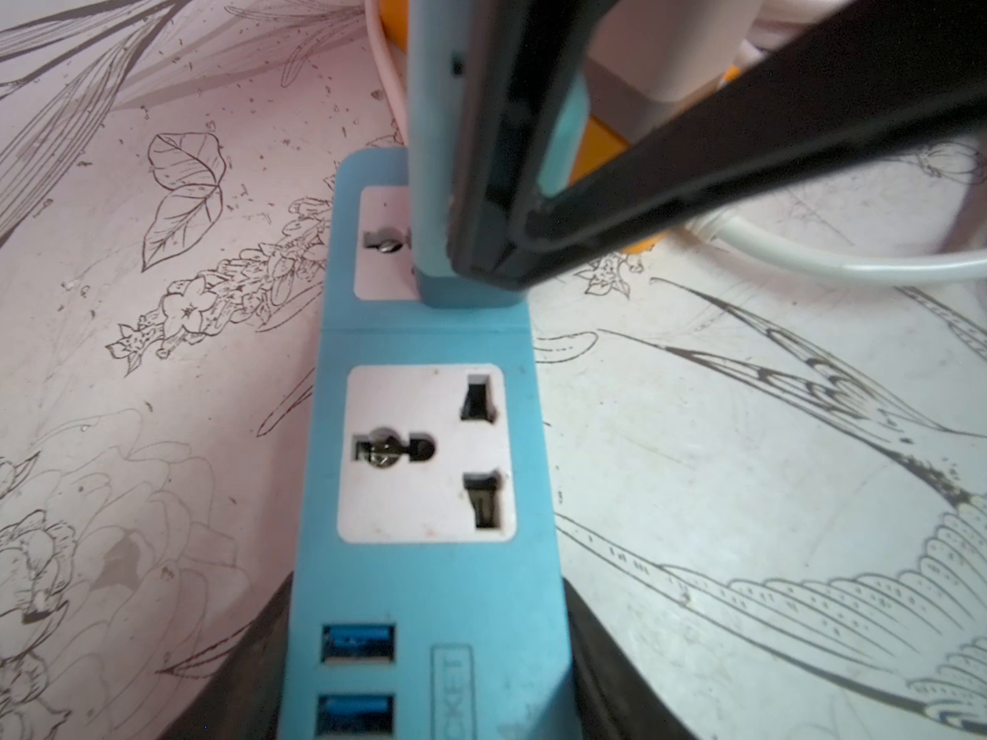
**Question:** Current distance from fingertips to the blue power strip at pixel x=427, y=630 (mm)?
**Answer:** 27

